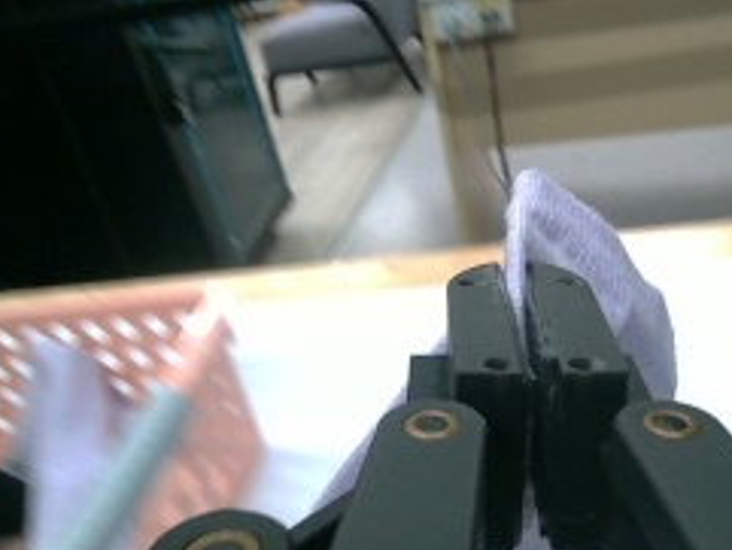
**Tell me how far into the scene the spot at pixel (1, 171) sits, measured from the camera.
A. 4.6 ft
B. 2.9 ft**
A

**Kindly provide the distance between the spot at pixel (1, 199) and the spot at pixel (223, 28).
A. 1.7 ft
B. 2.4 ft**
B

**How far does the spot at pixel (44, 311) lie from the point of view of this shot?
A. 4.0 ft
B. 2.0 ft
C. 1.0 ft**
C

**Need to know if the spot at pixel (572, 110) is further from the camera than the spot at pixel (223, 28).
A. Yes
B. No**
B

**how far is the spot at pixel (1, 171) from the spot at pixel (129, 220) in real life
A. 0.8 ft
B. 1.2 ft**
A

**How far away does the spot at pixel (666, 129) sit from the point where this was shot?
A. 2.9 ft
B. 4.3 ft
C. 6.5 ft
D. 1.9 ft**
B

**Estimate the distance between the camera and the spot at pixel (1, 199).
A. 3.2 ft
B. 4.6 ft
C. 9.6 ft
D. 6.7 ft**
B

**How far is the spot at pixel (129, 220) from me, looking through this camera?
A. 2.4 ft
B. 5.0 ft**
B

